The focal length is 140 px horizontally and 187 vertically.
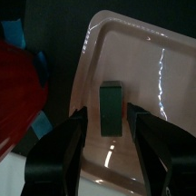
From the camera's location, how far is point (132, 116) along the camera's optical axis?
0.425 feet

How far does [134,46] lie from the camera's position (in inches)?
6.59

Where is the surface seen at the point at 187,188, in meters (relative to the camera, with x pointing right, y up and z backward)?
(0.043, -0.032, -0.067)

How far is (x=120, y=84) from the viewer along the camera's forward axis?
0.531 ft

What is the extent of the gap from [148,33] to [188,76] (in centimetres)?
6.2

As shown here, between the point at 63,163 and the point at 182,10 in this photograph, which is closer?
the point at 63,163

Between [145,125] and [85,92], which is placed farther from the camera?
[85,92]

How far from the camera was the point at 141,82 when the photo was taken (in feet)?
0.567

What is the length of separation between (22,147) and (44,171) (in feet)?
0.547

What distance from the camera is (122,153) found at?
7.44 inches

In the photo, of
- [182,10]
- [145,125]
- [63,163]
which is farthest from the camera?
[182,10]

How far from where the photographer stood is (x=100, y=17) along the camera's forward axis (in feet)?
0.520

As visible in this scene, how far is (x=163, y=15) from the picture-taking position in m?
0.160

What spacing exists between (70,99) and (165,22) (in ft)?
0.448

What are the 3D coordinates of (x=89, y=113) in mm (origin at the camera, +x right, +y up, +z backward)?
(-11, -15, -186)

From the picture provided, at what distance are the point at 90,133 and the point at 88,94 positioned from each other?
0.131 feet

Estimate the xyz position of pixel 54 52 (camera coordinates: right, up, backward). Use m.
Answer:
(-0.056, 0.044, -0.184)

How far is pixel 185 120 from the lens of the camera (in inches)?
6.77

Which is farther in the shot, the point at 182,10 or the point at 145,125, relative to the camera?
the point at 182,10

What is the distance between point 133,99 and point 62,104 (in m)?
0.095

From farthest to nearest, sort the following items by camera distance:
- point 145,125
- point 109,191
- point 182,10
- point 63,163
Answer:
point 109,191, point 182,10, point 145,125, point 63,163

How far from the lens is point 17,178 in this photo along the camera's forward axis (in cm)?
21.8

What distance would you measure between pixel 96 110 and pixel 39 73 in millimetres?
78
